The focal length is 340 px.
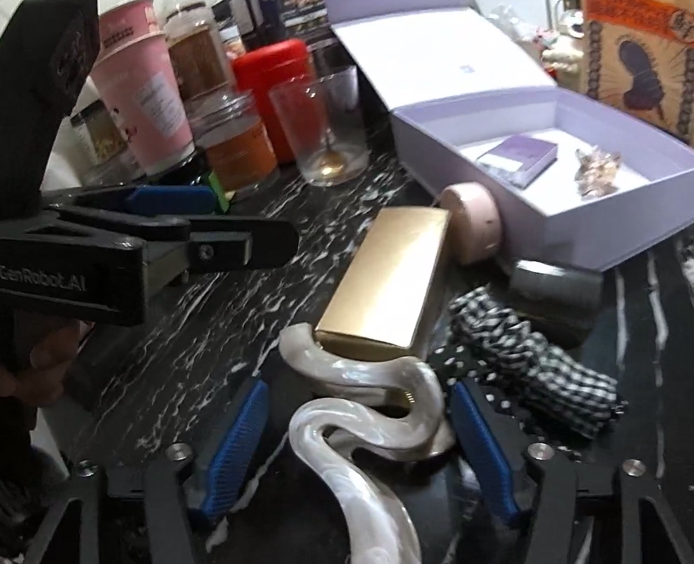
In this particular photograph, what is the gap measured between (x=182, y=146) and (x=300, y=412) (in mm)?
284

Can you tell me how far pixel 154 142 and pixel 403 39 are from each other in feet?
1.027

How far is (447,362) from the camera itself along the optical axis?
0.139 m

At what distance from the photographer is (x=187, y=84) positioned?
0.983 feet

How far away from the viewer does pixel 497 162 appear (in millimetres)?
262

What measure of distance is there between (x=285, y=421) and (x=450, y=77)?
1.181 feet

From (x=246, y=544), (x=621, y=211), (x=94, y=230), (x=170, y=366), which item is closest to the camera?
(x=94, y=230)

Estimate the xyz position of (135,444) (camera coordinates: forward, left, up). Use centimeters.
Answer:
(16.6, 13.3, -10.0)

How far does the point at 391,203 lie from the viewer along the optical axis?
0.285 m

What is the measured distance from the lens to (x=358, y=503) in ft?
0.306

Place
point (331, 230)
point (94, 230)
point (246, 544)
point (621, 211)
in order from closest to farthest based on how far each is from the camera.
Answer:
point (94, 230)
point (246, 544)
point (621, 211)
point (331, 230)

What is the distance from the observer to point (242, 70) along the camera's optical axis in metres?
0.323

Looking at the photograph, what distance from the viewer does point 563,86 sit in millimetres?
418

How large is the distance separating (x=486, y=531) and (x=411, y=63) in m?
0.413

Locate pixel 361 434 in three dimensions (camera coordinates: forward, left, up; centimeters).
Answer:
(11.4, -0.5, -5.5)

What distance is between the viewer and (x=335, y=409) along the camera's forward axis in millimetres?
121

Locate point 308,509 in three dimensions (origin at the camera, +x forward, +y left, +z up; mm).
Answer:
(125, 18, -99)

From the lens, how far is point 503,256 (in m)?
0.193

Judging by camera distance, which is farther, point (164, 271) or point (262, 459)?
point (262, 459)

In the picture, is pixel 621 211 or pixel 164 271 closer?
pixel 164 271

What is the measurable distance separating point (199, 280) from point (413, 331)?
0.206m

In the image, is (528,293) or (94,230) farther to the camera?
(528,293)

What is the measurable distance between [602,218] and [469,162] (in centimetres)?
8.9
